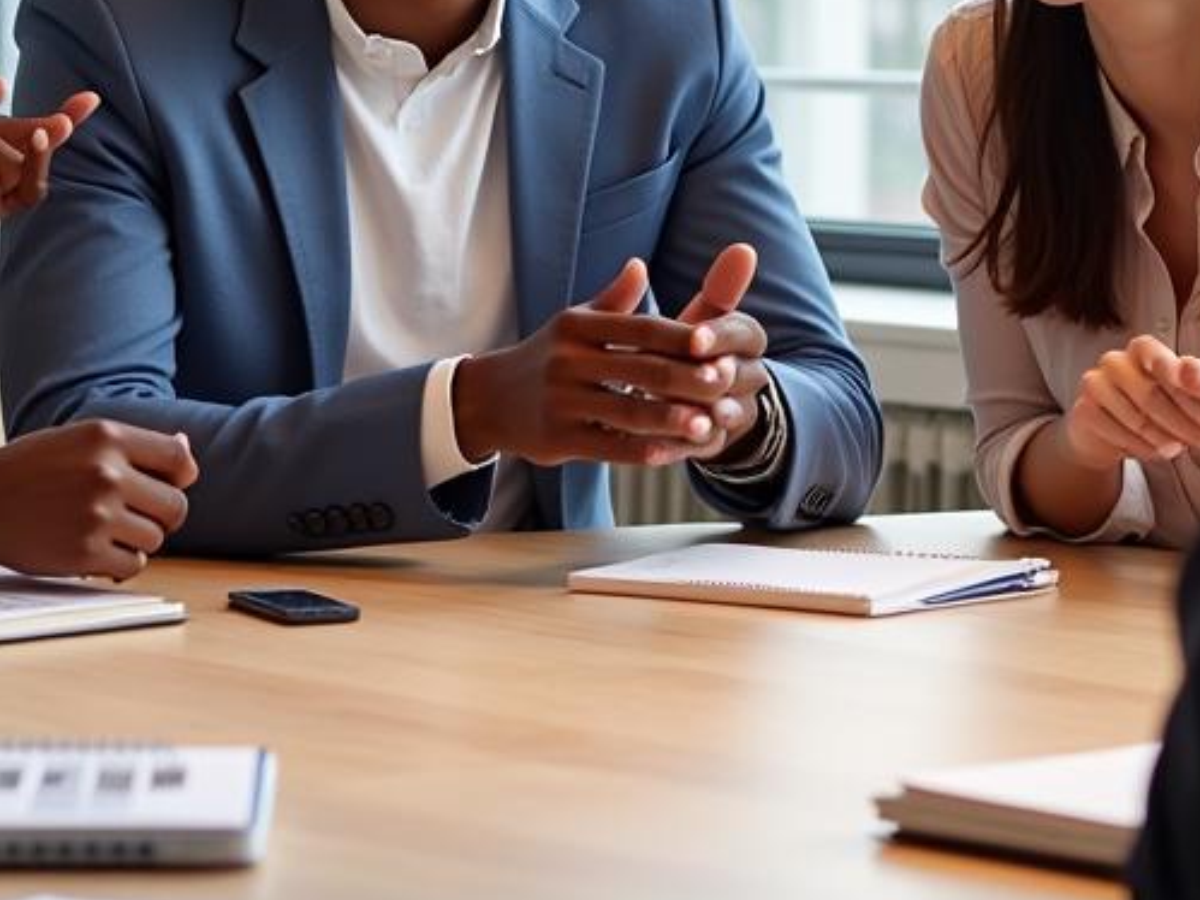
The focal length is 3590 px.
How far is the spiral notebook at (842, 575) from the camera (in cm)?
238.1
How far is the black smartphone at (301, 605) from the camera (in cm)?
225.4
